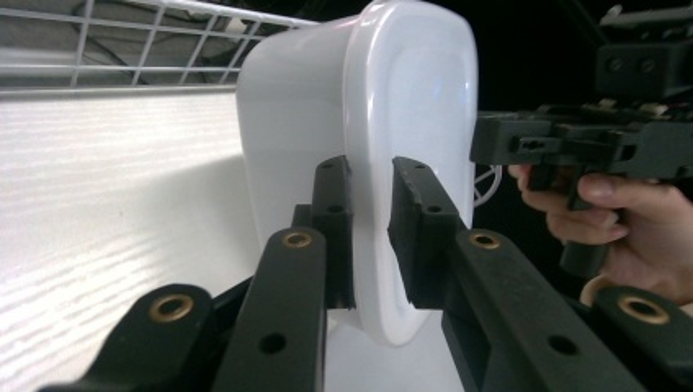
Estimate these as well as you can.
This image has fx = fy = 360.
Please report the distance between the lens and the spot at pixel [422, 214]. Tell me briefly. From the viewpoint of this photo, the spot at pixel [422, 214] is 0.08 metres away.
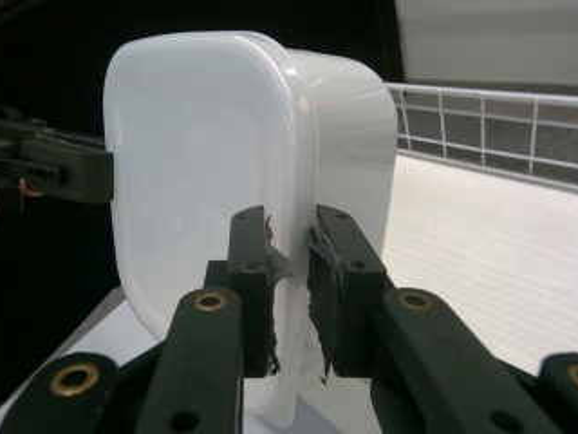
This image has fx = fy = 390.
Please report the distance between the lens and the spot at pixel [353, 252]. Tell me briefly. From the viewpoint of this photo, the spot at pixel [353, 252] is 0.08 metres away.
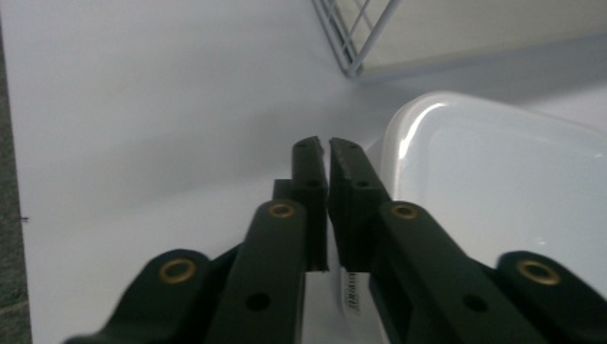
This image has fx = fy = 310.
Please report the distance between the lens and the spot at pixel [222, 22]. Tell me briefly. From the viewpoint of this photo, the spot at pixel [222, 22] is 0.19 metres away.
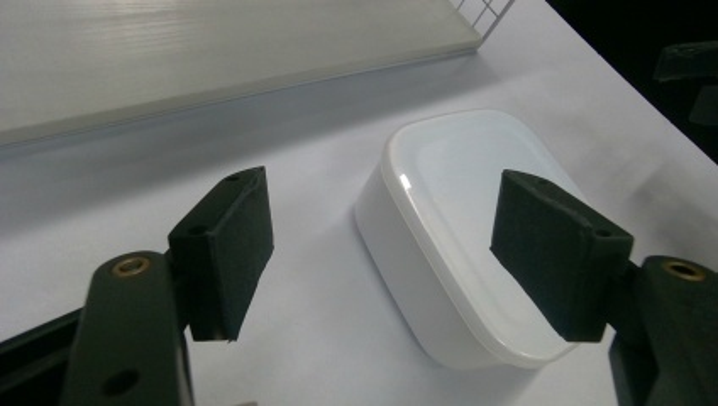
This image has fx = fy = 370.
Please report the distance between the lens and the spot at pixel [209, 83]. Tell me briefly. From the viewpoint of this photo, the spot at pixel [209, 83] is 0.22 metres away.
